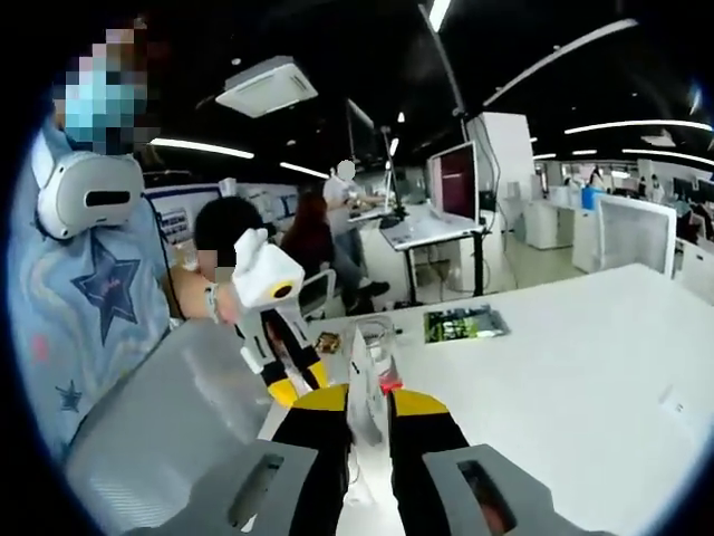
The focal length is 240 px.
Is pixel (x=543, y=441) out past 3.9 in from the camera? yes
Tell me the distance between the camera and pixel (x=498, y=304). Pixel (x=498, y=304) sits 18.4 in from the camera.
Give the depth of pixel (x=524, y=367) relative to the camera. Judging by eye, pixel (x=524, y=367) is 11.0 in from the camera.
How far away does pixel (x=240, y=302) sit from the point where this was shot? The distance from the camera to pixel (x=240, y=302) is 8.8 in.
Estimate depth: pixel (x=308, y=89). Along the camera's viewing axis, pixel (x=308, y=89) is 81.0 in out.
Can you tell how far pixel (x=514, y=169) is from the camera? The camera sees pixel (x=514, y=169) at a depth of 126.3 in.
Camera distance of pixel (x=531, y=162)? Looking through the camera, pixel (x=531, y=162) is about 121.7 in away.
